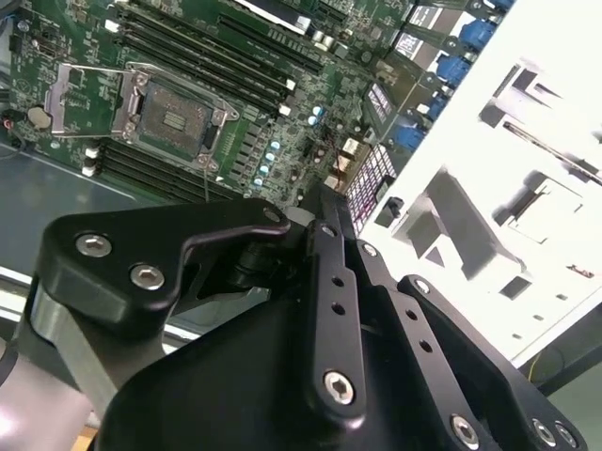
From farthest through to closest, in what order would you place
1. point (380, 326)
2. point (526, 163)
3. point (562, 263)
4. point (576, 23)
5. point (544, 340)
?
point (544, 340), point (562, 263), point (526, 163), point (576, 23), point (380, 326)

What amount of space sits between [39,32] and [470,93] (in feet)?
1.103

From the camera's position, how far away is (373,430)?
0.065m

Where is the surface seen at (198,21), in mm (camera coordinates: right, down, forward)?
(-80, -162, 295)

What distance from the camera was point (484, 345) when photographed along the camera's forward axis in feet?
0.322

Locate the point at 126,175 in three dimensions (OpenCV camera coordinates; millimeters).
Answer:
(-172, -48, 368)

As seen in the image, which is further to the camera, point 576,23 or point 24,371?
point 24,371

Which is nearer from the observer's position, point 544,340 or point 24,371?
point 24,371

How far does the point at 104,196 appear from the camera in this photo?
35.8 cm

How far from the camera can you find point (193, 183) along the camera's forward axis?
37.1 cm

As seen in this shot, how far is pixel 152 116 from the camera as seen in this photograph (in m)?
0.334

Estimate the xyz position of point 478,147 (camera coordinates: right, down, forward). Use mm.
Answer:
(171, -72, 354)

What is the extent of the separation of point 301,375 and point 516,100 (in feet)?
1.168

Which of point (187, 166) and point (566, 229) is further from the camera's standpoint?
point (566, 229)

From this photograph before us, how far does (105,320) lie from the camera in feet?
0.217

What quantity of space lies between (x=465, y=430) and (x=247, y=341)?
0.138 feet

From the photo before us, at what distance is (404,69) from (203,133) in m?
0.188

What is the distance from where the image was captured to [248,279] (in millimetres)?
108

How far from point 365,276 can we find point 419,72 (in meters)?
0.156

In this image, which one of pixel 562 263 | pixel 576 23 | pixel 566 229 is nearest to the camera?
pixel 576 23

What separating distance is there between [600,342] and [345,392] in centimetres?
212.0

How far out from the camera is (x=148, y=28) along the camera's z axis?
29.7cm

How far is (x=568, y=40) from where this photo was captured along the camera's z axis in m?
0.304
